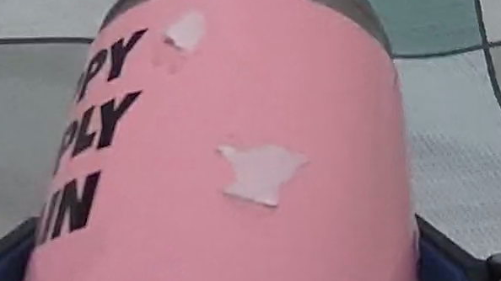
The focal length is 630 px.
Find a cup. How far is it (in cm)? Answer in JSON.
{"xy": [249, 187], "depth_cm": 9.3}
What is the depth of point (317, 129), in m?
0.102
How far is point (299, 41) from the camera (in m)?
0.112
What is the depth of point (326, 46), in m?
0.114
